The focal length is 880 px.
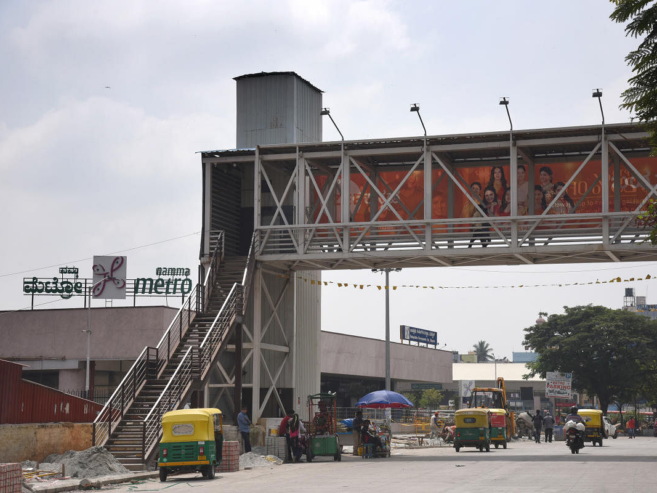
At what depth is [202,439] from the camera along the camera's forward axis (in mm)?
21892

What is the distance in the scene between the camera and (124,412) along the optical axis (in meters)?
25.9

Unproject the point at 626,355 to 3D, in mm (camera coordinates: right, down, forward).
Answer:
(24976, 9158, 73557)

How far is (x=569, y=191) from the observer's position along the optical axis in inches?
1283

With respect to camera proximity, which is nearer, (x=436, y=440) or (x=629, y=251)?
(x=629, y=251)

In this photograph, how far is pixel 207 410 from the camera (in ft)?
74.3

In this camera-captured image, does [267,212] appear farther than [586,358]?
No

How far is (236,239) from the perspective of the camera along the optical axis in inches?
1423

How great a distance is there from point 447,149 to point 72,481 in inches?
706

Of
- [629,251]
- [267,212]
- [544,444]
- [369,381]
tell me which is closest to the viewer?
[629,251]

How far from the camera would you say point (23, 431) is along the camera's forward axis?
23653 mm

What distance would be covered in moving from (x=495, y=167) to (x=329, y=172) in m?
6.56

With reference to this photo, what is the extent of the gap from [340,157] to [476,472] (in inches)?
574

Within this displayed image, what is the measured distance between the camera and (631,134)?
100 ft

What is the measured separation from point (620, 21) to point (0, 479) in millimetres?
13294

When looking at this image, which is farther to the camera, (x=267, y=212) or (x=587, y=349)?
(x=587, y=349)

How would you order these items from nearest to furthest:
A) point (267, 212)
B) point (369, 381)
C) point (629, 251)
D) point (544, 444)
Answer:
1. point (629, 251)
2. point (267, 212)
3. point (544, 444)
4. point (369, 381)

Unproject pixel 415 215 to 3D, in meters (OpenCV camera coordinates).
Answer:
(3.45, -1.23, 34.67)

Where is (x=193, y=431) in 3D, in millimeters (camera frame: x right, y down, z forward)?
(-3357, 4606, 21909)

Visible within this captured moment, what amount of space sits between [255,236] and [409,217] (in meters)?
5.93

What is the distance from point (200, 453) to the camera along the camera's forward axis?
71.4 ft

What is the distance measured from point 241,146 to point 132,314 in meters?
10.7

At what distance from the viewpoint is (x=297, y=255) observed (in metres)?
32.9
